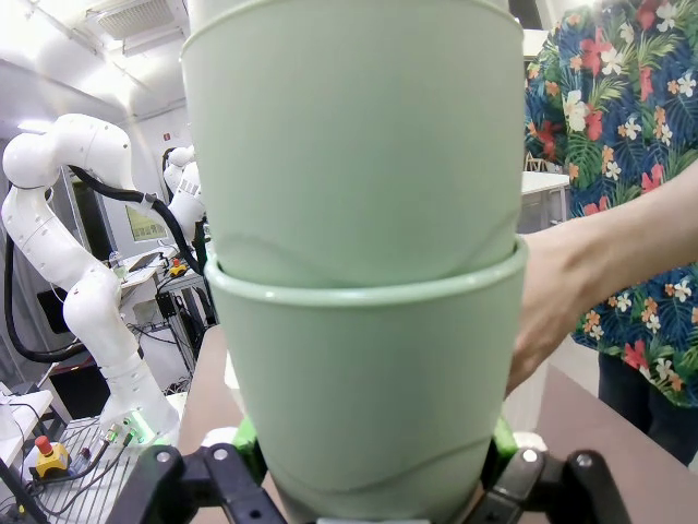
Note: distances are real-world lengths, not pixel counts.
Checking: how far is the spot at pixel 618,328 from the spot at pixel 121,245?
3796 mm.
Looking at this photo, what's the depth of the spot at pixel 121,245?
3274 mm.
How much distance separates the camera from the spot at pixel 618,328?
507 mm.
